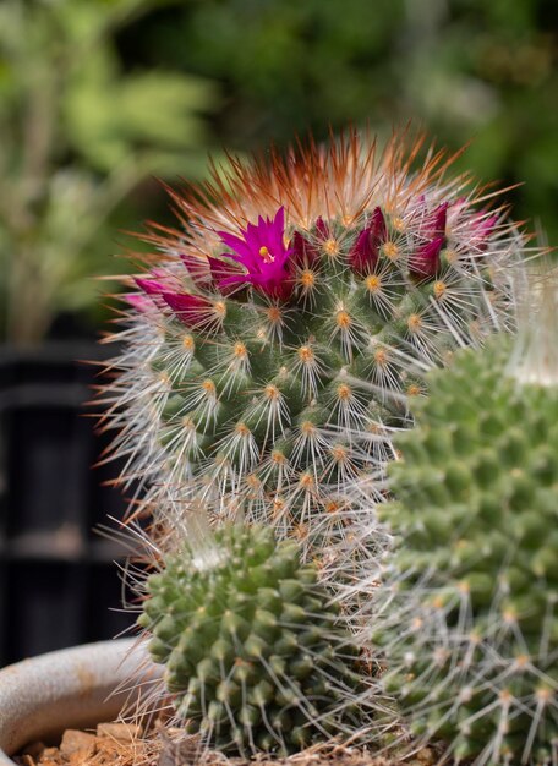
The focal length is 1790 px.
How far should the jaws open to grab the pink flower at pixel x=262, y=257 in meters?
0.016 metres
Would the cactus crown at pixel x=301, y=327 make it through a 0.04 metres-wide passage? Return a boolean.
false
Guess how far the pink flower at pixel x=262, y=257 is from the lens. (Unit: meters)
0.370 metres
